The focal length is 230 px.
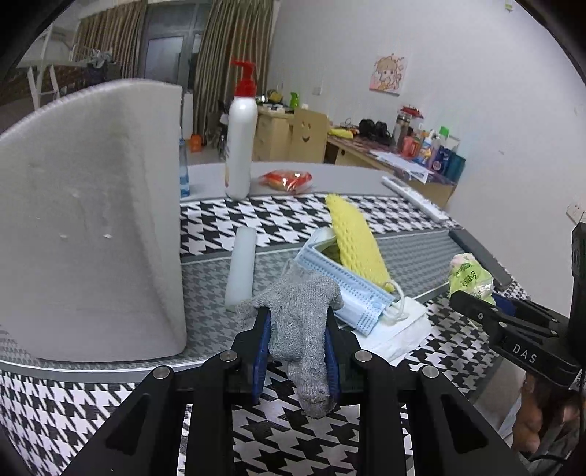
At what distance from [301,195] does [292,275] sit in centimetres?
25.6

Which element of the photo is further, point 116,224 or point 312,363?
point 312,363

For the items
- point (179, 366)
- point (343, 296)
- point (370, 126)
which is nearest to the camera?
point (179, 366)

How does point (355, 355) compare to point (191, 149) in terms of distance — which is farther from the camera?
point (191, 149)

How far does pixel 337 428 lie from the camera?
0.116m

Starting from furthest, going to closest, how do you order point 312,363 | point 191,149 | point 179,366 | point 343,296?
point 191,149
point 343,296
point 179,366
point 312,363

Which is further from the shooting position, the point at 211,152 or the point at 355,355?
the point at 211,152

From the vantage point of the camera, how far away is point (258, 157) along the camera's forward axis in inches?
77.09

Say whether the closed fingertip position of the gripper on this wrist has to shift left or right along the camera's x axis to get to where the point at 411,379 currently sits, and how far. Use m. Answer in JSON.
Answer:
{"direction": "right", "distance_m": 0.042}

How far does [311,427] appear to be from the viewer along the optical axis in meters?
0.115

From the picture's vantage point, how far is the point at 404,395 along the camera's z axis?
0.199 ft

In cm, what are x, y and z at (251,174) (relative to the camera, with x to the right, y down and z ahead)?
(-8.1, -15.0, 39.9)

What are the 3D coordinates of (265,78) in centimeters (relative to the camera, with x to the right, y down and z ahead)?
(-48.0, -281.7, 277.9)

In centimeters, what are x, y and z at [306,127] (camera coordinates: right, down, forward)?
(5.9, -68.3, 107.3)

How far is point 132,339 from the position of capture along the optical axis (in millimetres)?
105

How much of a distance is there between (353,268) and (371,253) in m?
0.046

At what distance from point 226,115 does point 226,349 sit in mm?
3172

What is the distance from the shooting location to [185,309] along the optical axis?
16.7cm

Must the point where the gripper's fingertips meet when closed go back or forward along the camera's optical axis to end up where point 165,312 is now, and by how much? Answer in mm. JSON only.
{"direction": "back", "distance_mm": 28}

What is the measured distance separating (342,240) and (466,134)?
119.6 cm

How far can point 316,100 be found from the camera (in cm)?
186.6

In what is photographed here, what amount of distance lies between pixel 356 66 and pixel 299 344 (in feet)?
6.623

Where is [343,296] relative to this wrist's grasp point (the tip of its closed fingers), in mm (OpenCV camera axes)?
(39, -1, 45)

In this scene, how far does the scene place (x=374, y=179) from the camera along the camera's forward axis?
516mm

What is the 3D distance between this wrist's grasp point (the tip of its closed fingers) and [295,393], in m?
0.060

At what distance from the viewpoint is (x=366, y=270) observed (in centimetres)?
19.9

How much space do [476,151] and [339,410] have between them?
1266 millimetres
